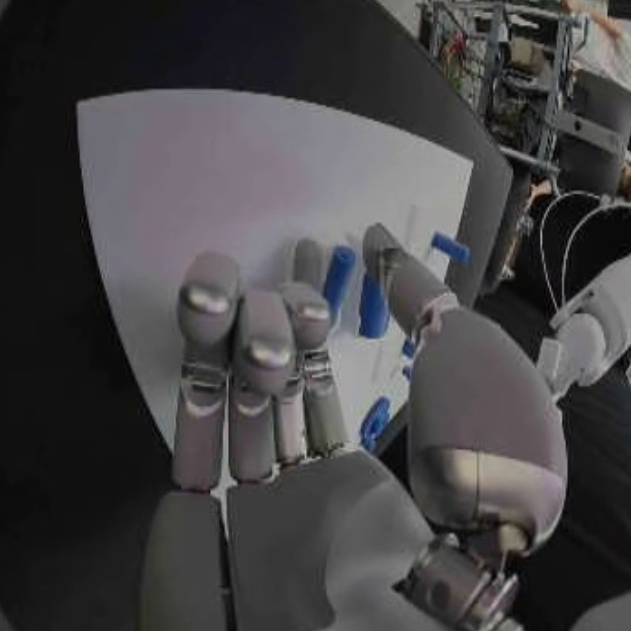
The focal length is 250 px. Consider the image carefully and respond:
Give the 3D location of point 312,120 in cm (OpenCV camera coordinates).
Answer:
(-0.4, -8.4, 11.6)

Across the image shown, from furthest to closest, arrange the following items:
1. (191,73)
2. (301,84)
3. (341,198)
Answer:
(341,198) → (301,84) → (191,73)

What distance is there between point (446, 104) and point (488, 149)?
200 mm

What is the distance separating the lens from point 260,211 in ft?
0.39

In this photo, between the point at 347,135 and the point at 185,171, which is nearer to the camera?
the point at 185,171

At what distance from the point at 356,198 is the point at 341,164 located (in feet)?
0.08

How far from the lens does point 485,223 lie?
42.8 cm

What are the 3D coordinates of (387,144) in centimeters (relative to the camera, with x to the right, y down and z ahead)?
(5.0, -10.1, 15.5)

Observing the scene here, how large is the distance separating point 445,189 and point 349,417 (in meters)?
0.25

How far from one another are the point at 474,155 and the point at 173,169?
1.185 feet

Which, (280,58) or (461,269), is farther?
(461,269)

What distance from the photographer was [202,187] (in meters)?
0.10

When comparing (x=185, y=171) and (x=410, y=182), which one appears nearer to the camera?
(x=185, y=171)

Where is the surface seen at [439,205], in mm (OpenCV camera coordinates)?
(139, -101, 241)

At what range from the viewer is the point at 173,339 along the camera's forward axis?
11.4 cm

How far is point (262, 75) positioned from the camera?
0.09 meters

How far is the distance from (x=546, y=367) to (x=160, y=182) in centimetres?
44.0

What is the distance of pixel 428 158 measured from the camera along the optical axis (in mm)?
195

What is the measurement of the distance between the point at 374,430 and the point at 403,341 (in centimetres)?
12.2

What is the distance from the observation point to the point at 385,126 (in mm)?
148

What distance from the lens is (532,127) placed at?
3.133 ft

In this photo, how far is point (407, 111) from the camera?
0.16 m

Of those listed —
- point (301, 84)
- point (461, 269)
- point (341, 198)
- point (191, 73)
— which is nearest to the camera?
point (191, 73)
